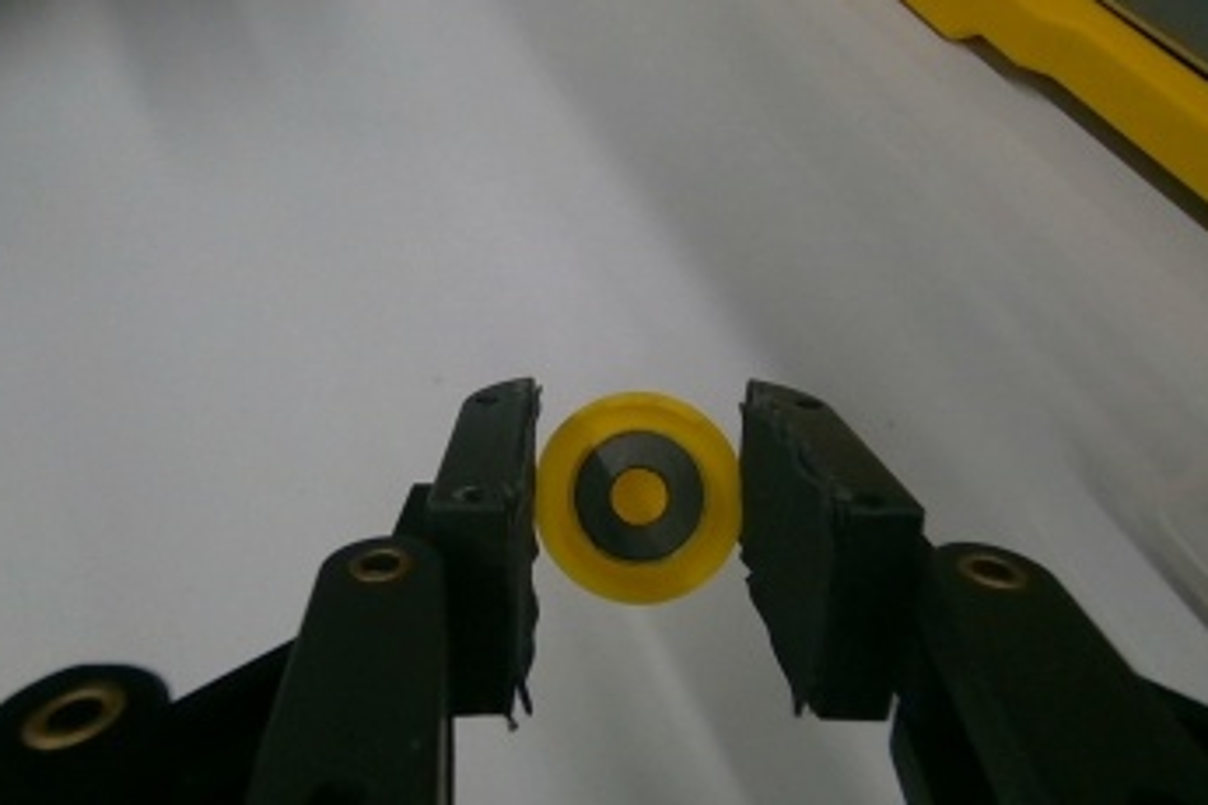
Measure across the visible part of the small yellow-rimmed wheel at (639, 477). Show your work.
Physical span ≈ 2.4 cm
Endpoints: (639, 393), (639, 600)
Span in pixels = 600 − 393 = 207 px
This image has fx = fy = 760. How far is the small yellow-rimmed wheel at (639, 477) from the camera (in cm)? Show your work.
Distance = focal length × physical span ÷ span in pixels = 760 × 2.4 ÷ 207 = 8.8 cm
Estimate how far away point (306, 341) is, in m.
0.19
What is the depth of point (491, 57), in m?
0.24
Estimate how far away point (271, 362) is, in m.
0.19
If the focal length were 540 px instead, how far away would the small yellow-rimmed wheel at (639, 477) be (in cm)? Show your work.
Distance = focal length × physical span ÷ span in pixels = 540 × 2.4 ÷ 207 = 6.3 cm
